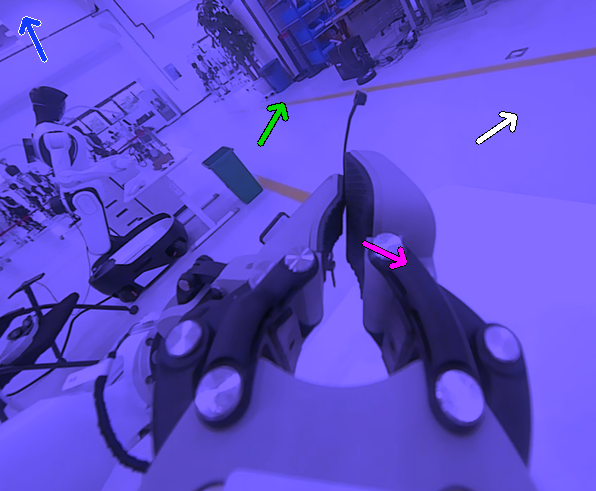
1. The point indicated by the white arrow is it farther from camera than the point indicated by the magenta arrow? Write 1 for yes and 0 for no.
1
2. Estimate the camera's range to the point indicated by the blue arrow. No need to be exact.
5.5 meters.
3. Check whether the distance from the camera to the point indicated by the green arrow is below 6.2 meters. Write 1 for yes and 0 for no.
1
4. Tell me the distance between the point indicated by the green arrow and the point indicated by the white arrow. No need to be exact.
3.5 meters.
